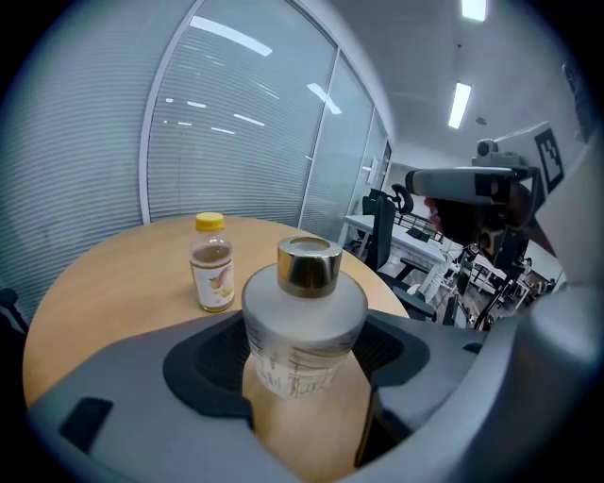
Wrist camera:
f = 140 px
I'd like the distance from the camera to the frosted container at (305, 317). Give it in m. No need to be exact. Close to 0.05 meters.
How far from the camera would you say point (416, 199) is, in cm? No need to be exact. Close to 375 centimeters.
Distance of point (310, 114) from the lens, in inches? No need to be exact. That's 34 inches.
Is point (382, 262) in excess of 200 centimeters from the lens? no
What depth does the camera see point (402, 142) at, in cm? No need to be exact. Somewhere near 270 centimeters.
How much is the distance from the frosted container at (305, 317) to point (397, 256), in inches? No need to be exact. Just about 137 inches.
